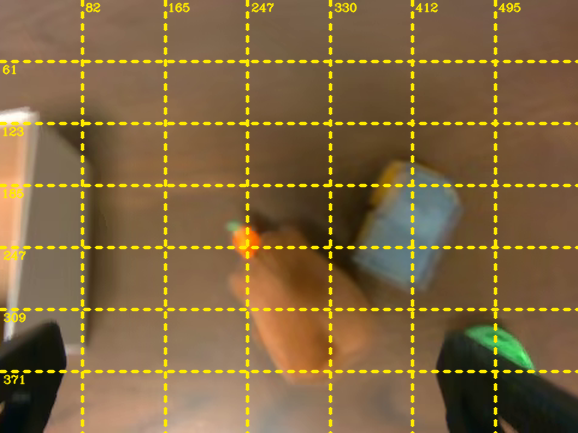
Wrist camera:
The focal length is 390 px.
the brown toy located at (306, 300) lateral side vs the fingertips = right
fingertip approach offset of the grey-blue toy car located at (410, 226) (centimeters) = 17.9
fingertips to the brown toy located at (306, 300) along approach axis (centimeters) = 14.5
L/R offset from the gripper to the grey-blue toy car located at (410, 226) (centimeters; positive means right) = 11.5
